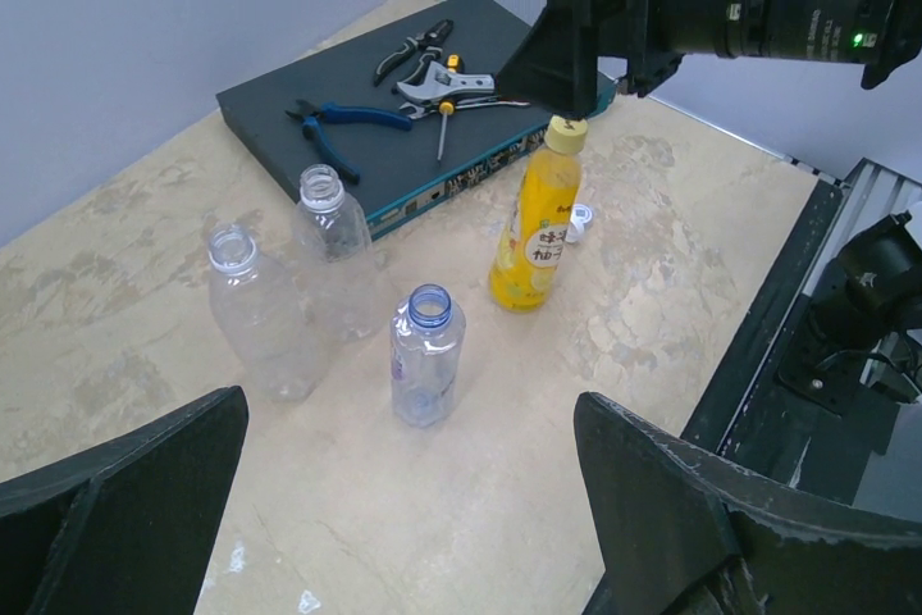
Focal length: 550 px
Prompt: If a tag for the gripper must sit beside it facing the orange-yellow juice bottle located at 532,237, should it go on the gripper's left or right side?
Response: Right

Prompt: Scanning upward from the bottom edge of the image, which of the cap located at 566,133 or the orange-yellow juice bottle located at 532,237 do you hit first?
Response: The orange-yellow juice bottle

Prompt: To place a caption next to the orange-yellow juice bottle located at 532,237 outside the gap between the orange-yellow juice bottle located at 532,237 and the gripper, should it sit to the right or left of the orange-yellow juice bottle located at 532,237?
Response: Right

